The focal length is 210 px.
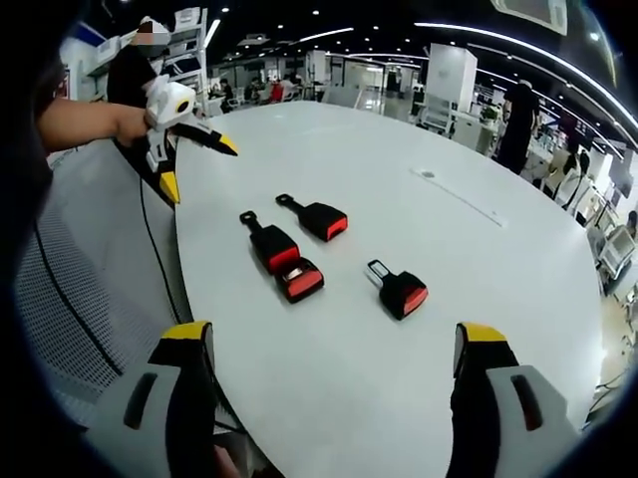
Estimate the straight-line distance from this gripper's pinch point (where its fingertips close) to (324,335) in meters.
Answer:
0.117

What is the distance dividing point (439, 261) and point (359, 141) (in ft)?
1.983

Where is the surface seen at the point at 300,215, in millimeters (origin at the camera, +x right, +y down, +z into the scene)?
(-43, -39, 362)

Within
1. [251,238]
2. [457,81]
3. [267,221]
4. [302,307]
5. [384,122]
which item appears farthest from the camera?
[457,81]

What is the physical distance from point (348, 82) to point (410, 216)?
237.82 inches

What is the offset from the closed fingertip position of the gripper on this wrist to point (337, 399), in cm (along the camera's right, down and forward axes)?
(0.8, 10.5, 4.6)

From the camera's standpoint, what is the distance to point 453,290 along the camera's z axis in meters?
0.278

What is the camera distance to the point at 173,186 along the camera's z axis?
0.789 feet

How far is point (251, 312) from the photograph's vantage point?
0.247 metres

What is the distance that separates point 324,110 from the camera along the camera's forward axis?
4.025ft

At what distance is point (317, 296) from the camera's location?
0.271 meters

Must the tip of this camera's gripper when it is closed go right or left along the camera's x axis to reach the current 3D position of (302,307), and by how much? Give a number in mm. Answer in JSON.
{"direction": "left", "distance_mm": 33}

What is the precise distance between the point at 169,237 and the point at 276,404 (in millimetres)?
364

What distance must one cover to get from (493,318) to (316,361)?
27.3cm

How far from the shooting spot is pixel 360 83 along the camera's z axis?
4628mm

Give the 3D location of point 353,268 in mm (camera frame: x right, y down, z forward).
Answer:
(41, 45, 310)

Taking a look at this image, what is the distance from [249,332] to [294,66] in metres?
6.547

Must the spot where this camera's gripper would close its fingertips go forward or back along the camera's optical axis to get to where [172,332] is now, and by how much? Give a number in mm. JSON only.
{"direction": "back", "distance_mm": 47}

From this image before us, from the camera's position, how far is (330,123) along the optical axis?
37.10 inches

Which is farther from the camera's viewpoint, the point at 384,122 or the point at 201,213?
the point at 384,122

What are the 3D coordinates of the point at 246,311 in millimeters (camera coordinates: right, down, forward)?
(-101, 93, 246)

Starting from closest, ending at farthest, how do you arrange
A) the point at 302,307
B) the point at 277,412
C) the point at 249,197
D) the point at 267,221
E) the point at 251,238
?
the point at 277,412 → the point at 302,307 → the point at 251,238 → the point at 267,221 → the point at 249,197

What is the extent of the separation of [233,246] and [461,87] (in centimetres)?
467.0

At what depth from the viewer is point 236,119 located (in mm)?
1087

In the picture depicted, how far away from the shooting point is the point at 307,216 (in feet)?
1.150

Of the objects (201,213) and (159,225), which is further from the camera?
(201,213)

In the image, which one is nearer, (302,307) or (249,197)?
(302,307)
